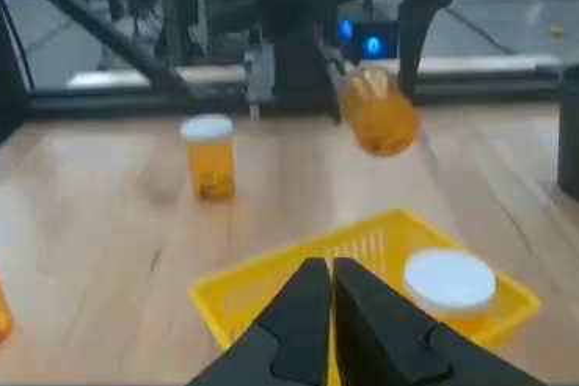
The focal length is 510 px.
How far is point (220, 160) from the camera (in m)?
0.450
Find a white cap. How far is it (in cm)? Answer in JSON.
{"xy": [449, 281], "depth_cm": 26.2}
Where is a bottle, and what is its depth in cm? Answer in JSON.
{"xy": [375, 107], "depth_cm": 31.9}
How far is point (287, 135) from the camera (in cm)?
58.7
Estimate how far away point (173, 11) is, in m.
1.899
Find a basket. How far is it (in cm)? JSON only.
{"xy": [378, 240], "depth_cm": 33.7}
